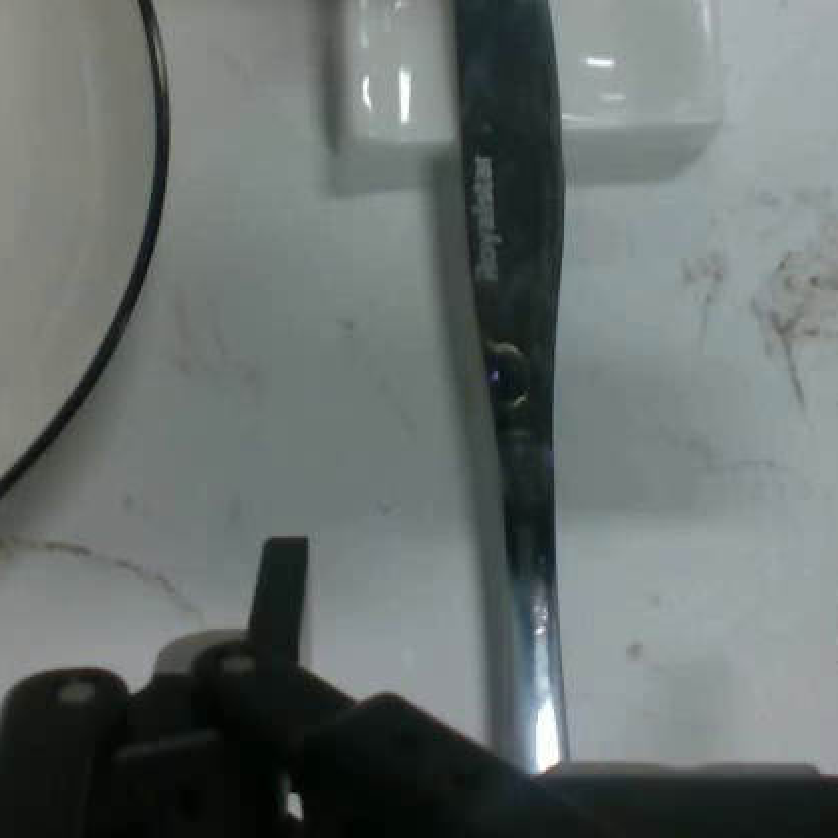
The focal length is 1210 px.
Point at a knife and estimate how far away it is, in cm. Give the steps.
Pixel: (510, 103)
Opposite edges: (477, 322), (556, 317)
Span in the image = √((556 − 477)² + (322 − 317)²) = 79 px
Real span ≈ 1.5 cm
Depth = focal length × real span / span in the image = 1210 × 1.5 / 79 = 23.0 cm
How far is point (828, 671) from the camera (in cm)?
23.5
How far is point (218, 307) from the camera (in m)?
0.238
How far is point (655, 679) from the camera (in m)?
0.234
